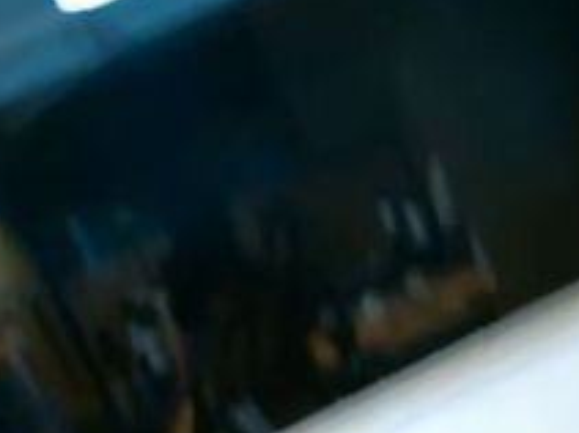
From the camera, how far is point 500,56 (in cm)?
126.5

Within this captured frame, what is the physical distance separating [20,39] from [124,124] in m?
0.201

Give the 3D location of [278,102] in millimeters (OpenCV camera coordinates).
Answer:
(-18, -174, 1383)

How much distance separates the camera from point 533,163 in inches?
46.74

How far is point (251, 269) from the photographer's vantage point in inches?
53.39

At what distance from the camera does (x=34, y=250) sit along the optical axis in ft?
4.355

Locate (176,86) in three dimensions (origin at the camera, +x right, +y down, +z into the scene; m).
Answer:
(-0.174, -0.199, 1.375)

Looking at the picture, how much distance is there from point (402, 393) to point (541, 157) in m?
0.440

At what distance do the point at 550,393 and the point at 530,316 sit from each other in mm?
83

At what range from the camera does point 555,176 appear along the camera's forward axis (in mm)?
1162

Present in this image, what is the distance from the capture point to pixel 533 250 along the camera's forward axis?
1114mm

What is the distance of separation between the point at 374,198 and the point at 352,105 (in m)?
0.147

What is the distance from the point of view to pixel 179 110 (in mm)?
1374

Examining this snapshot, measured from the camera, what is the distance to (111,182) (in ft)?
4.451

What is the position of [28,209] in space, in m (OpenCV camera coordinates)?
(-0.394, -0.010, 1.334)

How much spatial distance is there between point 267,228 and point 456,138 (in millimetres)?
312

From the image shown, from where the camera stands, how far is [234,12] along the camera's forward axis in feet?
4.534
